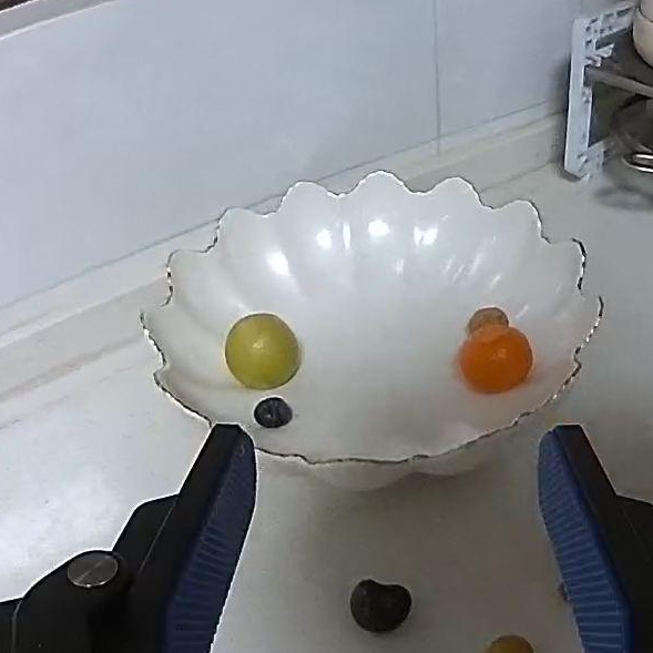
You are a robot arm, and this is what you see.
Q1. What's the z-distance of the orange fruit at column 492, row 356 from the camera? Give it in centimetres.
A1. 40.7 cm.

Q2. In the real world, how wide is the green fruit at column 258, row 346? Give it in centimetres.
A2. 4.8 cm.

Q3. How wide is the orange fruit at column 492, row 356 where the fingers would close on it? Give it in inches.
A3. 1.8 in.

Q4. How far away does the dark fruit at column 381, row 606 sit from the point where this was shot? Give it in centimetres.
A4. 29.6 cm.

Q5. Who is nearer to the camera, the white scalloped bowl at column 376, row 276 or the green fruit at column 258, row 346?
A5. The green fruit.

